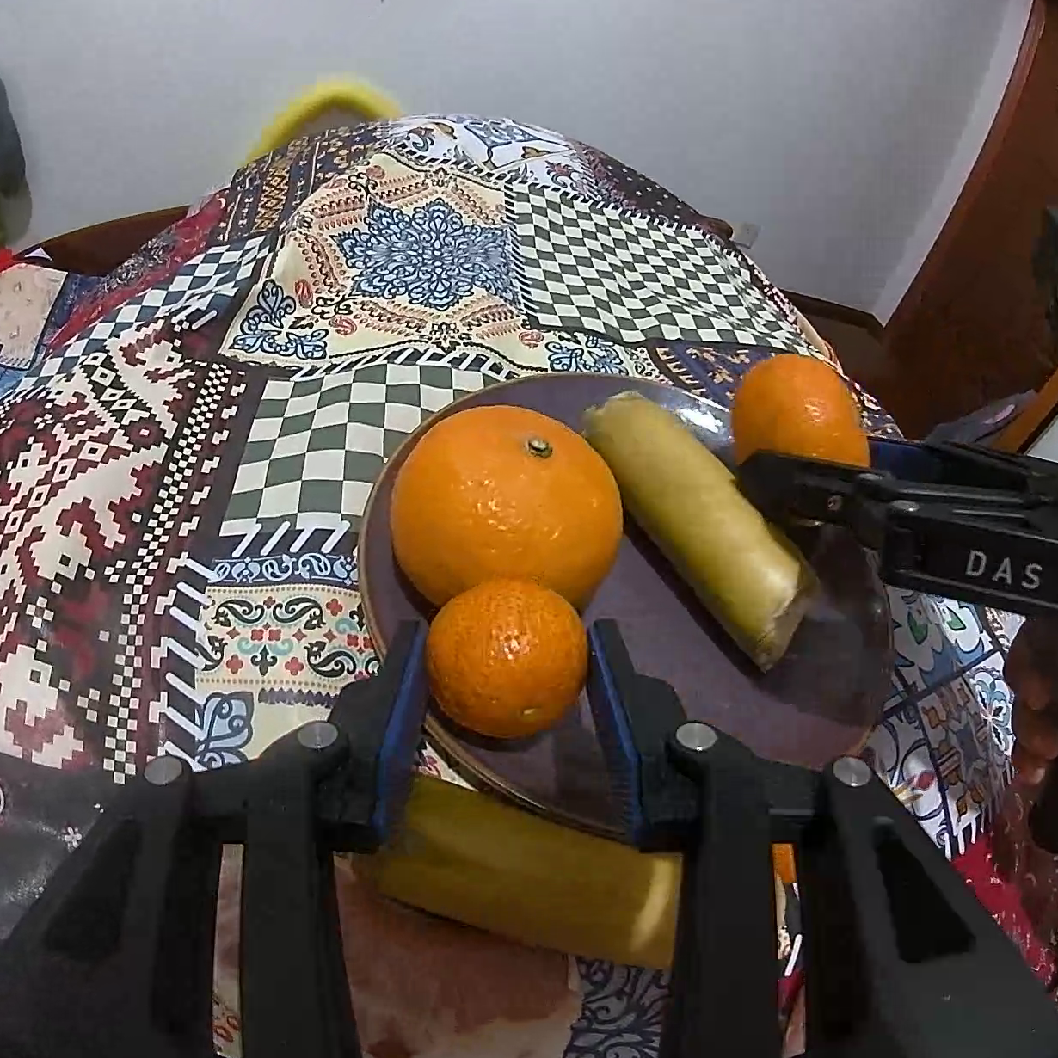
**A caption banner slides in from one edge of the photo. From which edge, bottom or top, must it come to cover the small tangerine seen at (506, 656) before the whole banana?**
Top

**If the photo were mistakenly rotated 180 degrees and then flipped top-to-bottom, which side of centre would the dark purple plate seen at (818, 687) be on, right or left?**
Left

